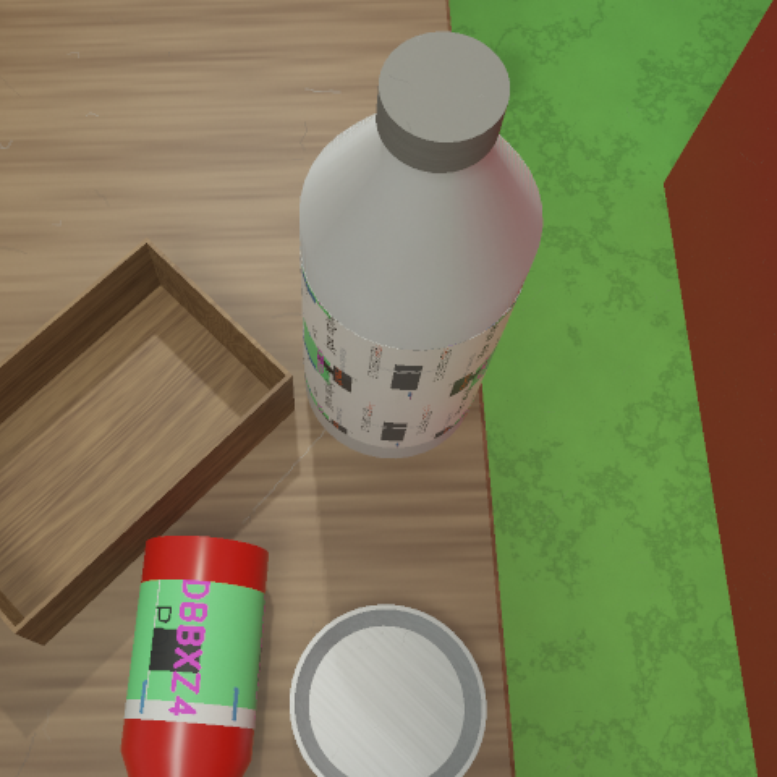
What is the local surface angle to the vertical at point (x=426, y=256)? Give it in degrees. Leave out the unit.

29

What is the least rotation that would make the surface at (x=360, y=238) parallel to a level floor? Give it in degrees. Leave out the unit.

61

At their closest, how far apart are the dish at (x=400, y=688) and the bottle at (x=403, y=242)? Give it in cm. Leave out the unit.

5.8

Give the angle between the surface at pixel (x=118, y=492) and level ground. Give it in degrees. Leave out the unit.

0

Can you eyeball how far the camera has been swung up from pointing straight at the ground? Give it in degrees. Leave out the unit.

20

